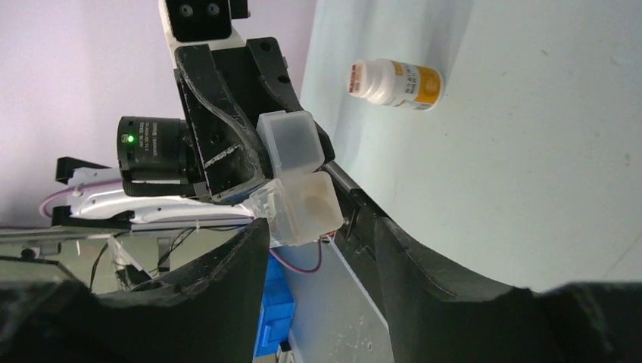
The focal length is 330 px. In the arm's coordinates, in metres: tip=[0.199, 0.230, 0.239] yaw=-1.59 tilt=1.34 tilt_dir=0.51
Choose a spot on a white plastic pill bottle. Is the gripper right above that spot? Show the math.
White plastic pill bottle: pixel (393, 83)
Spot straight below the gripper: (590, 219)
Error right in the image ≈ -0.132 m
Error up in the image ≈ 0.143 m
Image right, in the arm's axes = (cos(yaw), sin(yaw)) = (cos(-1.59), sin(-1.59)) = (-0.019, -1.000)
Image up, in the arm's axes = (-sin(yaw), cos(yaw)) = (1.000, -0.019)
Move = error right × image right + error up × image up = -0.132 × (-0.019, -1.000) + 0.143 × (1.000, -0.019) = (0.146, 0.129) m
Goal = tip + move = (0.199, 0.230) + (0.146, 0.129) = (0.345, 0.359) m
Distance to move = √(0.146² + 0.129²) = 0.195 m
Lined up (within 0.02 m)? 0.195 ≥ 0.02, so no
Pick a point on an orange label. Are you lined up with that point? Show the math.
Orange label: pixel (431, 83)
Spot straight below the gripper: (590, 219)
Error right in the image ≈ -0.130 m
Error up in the image ≈ 0.153 m
Image right, in the arm's axes = (cos(yaw), sin(yaw)) = (cos(-1.59), sin(-1.59)) = (-0.019, -1.000)
Image up, in the arm's axes = (-sin(yaw), cos(yaw)) = (1.000, -0.019)
Move = error right × image right + error up × image up = -0.130 × (-0.019, -1.000) + 0.153 × (1.000, -0.019) = (0.155, 0.127) m
Goal = tip + move = (0.199, 0.230) + (0.155, 0.127) = (0.354, 0.357) m
Distance to move = √(0.155² + 0.127²) = 0.200 m
Lined up (within 0.02 m)? 0.200 ≥ 0.02, so no
